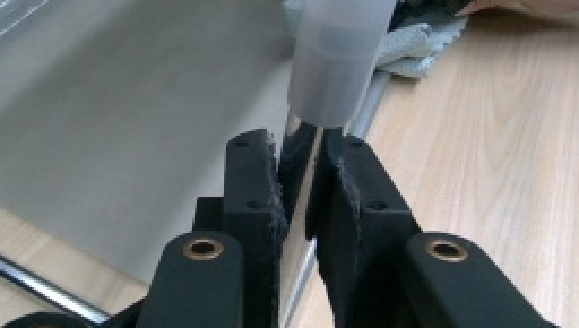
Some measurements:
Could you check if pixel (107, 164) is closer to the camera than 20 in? Yes.
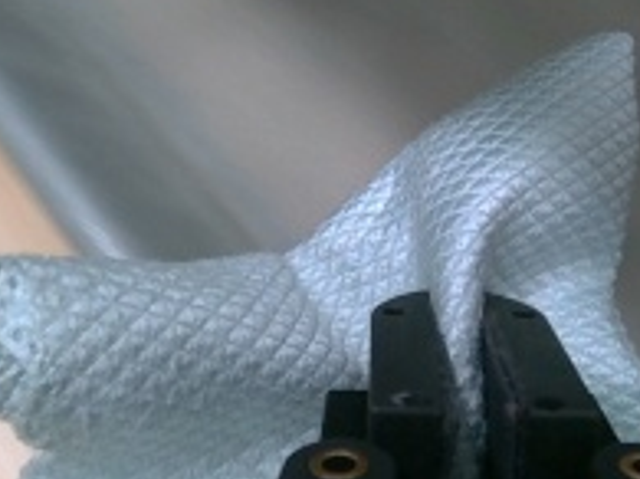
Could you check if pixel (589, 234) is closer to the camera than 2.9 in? No.
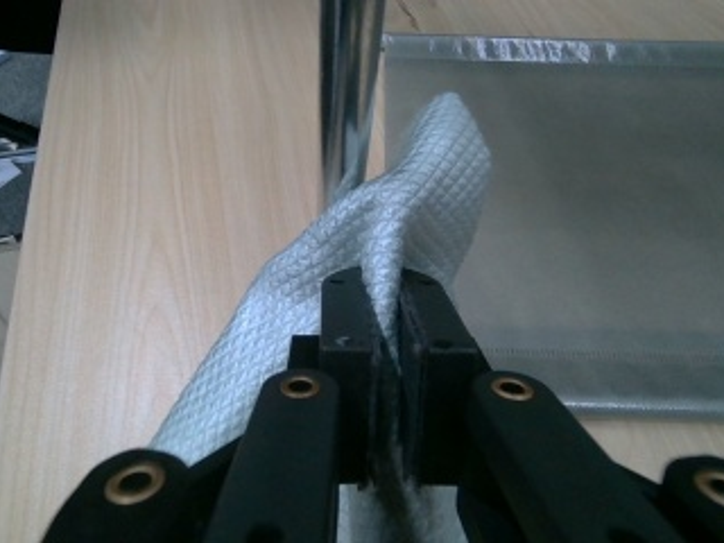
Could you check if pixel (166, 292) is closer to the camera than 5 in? No.
